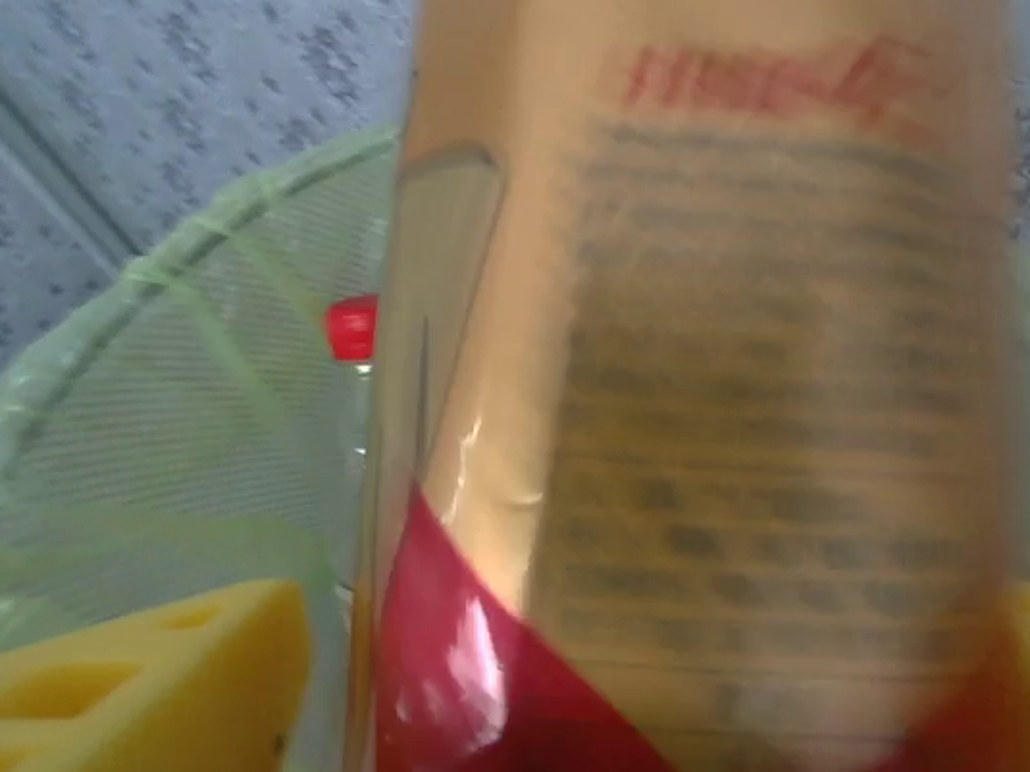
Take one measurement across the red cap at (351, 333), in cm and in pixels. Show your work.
Real span ≈ 2.1 cm
Endpoints: (351, 299), (351, 360)
Span in pixels = 360 - 299 = 61 px
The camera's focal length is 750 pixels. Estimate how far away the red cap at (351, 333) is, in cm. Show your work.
Distance from the camera = focal length × real span / span in pixels = 750 × 2.1 / 61 = 25.8 cm
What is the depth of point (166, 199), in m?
0.622
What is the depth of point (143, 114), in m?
0.537
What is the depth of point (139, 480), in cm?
22.2
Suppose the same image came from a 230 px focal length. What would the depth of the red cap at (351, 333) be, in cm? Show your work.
Distance from the camera = focal length × real span / span in pixels = 230 × 2.1 / 61 = 7.9 cm
